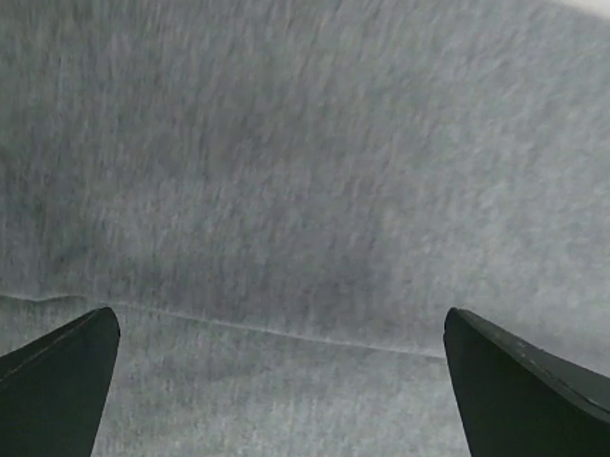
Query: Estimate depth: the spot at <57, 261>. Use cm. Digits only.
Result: 16.2
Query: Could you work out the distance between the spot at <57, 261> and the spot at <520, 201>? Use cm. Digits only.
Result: 14.8
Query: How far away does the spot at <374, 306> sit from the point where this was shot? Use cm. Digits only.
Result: 18.4
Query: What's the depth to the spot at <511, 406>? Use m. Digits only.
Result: 0.106
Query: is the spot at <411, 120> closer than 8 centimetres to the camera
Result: No
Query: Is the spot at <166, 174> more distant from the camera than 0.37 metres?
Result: No
